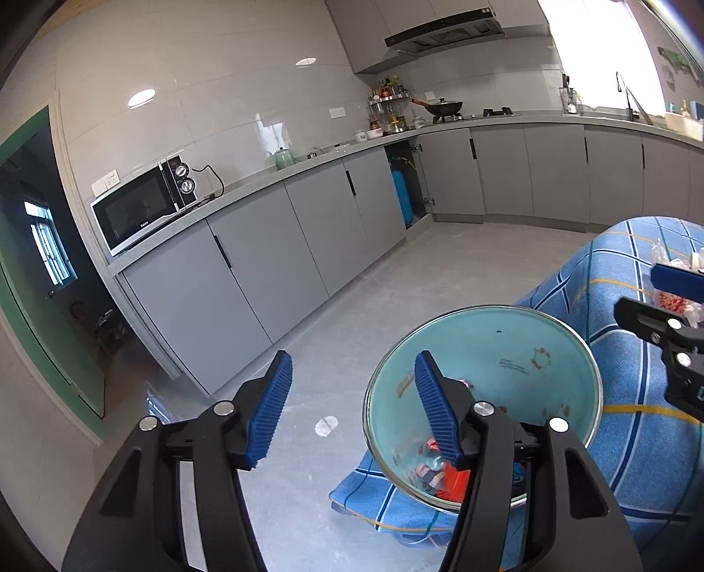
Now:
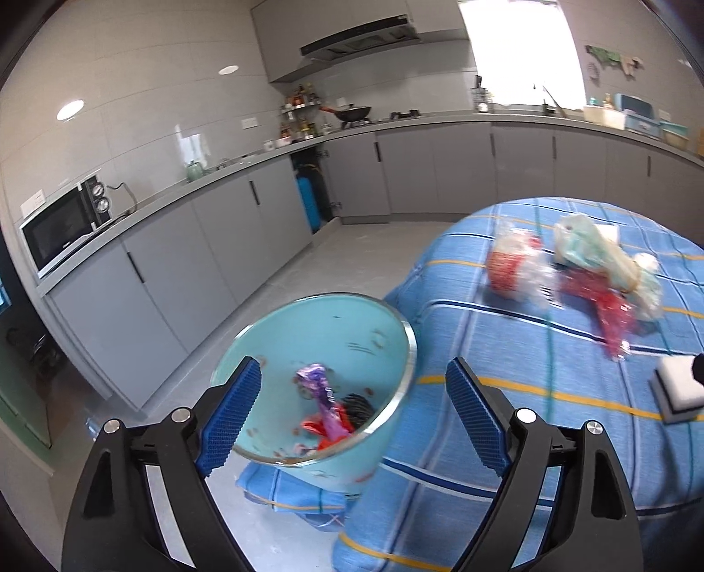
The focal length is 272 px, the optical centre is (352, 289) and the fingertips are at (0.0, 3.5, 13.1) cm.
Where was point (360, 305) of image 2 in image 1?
[530, 322]
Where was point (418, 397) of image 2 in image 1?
[602, 426]
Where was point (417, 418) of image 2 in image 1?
[604, 447]
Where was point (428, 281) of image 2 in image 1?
[598, 301]
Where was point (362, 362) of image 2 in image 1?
[507, 381]
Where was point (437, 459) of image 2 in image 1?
[619, 487]
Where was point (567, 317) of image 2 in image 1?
out of view
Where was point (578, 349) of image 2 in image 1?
out of view
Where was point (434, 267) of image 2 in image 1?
[598, 287]
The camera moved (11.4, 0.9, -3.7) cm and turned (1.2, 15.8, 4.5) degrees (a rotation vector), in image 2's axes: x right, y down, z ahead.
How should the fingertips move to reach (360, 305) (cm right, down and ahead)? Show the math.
In image 1: (530, 322)
Lens distortion: too large to triangulate
Depth by eye ≈ 33.0 cm
Right of the camera = (x − centre x) × depth / focal length = (360 − 352) × 33.0 / 272 = 1.0 cm
Down from the camera = (y − centre y) × depth / focal length = (305 − 289) × 33.0 / 272 = 1.9 cm
Offset = (right, down, depth) − fingertips = (1.0, 1.9, 33.0) − (0.0, 3.5, 13.1) = (1.0, -1.6, 19.9) cm
Between the fingers? no
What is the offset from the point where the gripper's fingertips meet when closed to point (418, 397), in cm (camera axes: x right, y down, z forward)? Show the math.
In image 1: (602, 426)
Lens distortion: too large to triangulate
Depth by eye ≈ 21.0 cm
Right of the camera ≈ 5.5 cm
Down from the camera ≈ 9.1 cm
Offset = (right, down, depth) − fingertips = (5.5, 9.1, 21.0) − (0.0, 3.5, 13.1) = (5.5, 5.6, 7.9) cm
Between the fingers? no
